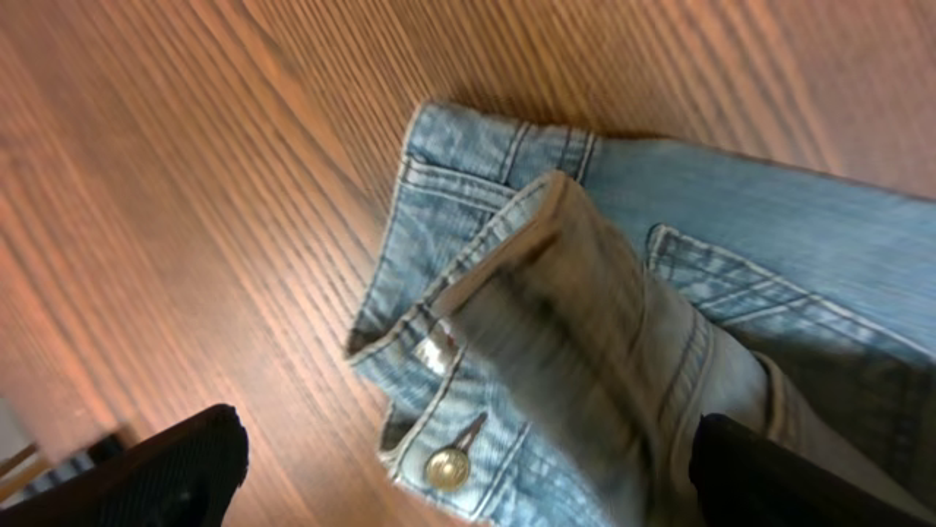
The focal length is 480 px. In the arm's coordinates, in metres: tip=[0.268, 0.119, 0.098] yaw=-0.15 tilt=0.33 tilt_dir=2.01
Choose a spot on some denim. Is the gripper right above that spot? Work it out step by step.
Denim: pixel (837, 234)
Where the gripper would land: (516, 297)
Error right in the picture ≈ 0.118 m
Error up in the picture ≈ 0.031 m
Picture right, in the arm's axes = (cos(yaw), sin(yaw)) = (cos(-0.15), sin(-0.15)) = (0.989, -0.149)
Picture up, in the arm's axes = (-sin(yaw), cos(yaw)) = (0.149, 0.989)
Move = error right × picture right + error up × picture up = 0.118 × (0.989, -0.149) + 0.031 × (0.149, 0.989) = (0.121, 0.013) m
New position = tip + move = (0.268, 0.119) + (0.121, 0.013) = (0.389, 0.132) m
Distance to move = √(0.121² + 0.013²) = 0.122 m
Lined up (within 0.02 m)? 0.122 ≥ 0.02, so no
